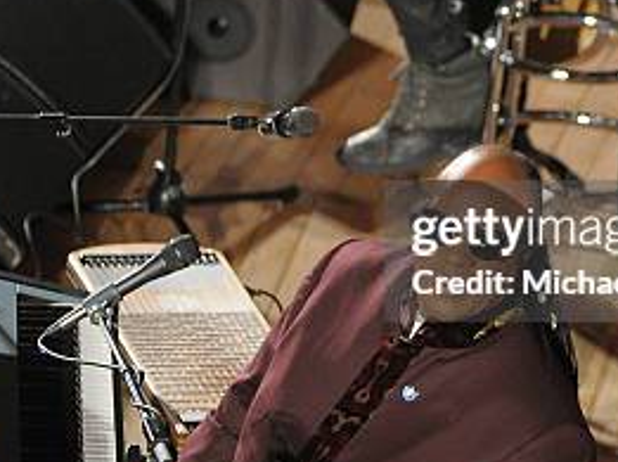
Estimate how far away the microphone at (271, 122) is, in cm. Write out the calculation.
Opposite edges: (227, 129), (317, 118)
Real span across the view ~ 13.0 cm
Span in the image = sqrt((317 - 227)**2 + (129 - 118)**2) = 91 px
Focal length ~ 4920 px
Distance = focal length * real span / span in the image = 4920 * 13.0 / 91 = 702.9 cm
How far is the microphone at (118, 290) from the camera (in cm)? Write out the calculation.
Opposite edges: (45, 330), (200, 247)
Real span across the view ~ 21.9 cm
Span in the image = sqrt((200 - 45)**2 + (330 - 247)**2) = 176 px
Distance = focal length * real span / span in the image = 4920 * 21.9 / 176 = 612.2 cm
